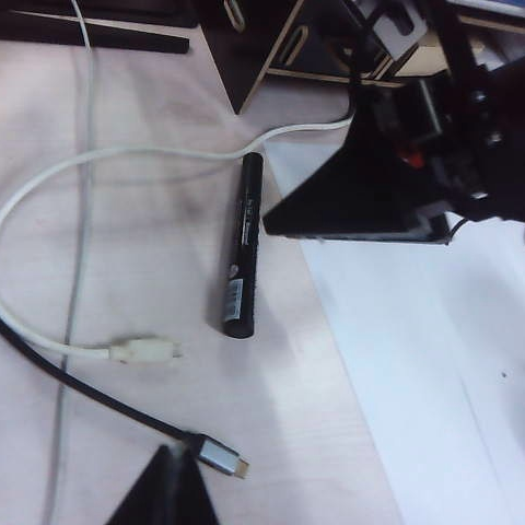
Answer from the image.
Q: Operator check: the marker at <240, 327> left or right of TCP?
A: right
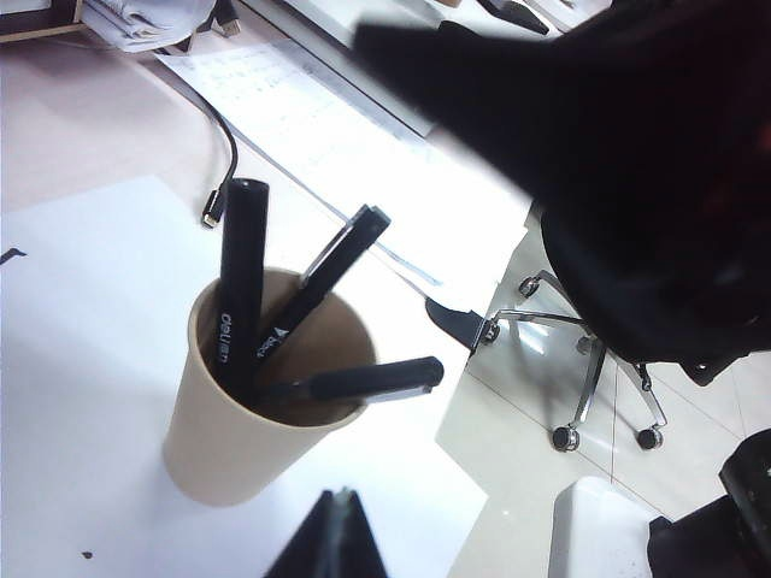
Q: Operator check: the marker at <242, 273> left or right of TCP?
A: left
